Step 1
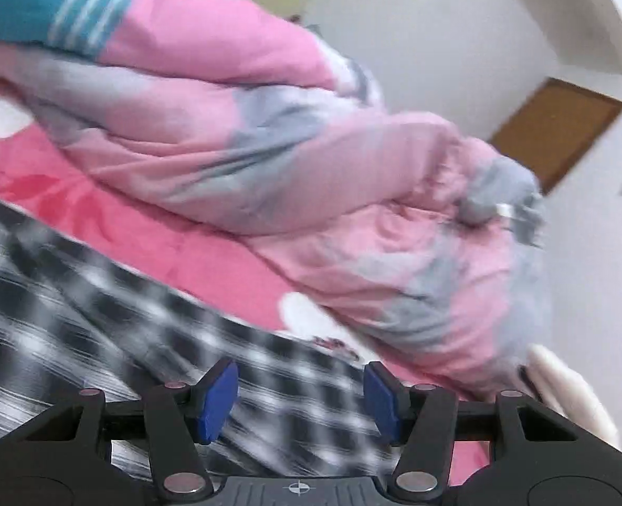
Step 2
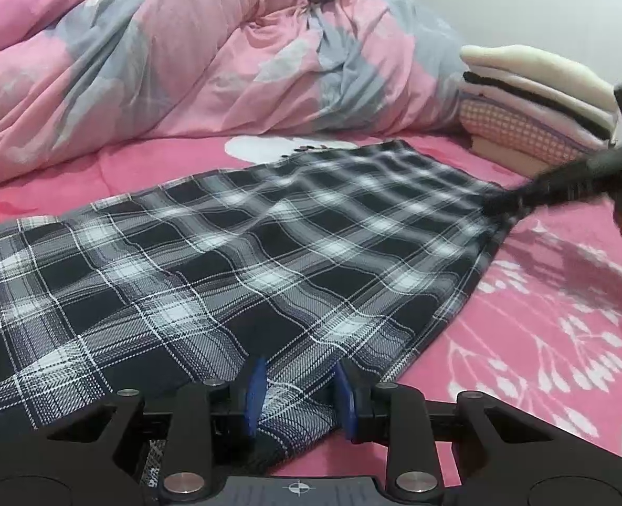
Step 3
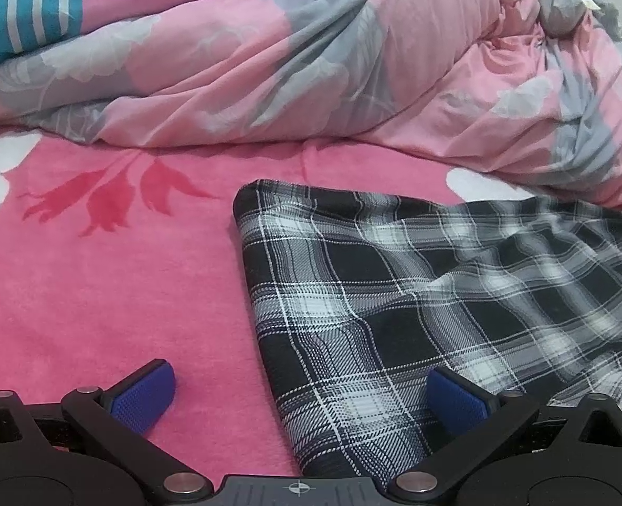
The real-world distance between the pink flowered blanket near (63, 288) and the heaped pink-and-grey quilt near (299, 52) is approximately 27.0 cm.
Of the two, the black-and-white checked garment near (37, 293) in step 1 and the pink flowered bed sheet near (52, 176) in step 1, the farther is the pink flowered bed sheet.
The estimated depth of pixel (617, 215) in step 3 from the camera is 32.1 cm.
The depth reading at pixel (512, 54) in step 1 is 229.3 cm.
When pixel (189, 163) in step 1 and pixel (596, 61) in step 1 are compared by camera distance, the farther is pixel (596, 61) in step 1.
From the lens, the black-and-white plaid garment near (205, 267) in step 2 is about 21.4 cm away.
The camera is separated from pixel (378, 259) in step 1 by 57.0 cm.
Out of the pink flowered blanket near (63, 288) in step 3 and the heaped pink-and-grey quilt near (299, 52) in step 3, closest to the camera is the pink flowered blanket.
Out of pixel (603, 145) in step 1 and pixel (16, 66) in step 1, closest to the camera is pixel (16, 66) in step 1.
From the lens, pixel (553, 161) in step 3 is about 39.7 cm away.
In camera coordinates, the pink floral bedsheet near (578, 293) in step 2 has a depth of 26.1 cm.
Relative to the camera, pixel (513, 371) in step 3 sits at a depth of 16.1 cm.
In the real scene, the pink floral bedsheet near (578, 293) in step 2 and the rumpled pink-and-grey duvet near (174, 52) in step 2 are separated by 49.5 cm, point to point.
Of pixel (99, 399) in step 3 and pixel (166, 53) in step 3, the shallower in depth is pixel (99, 399) in step 3.
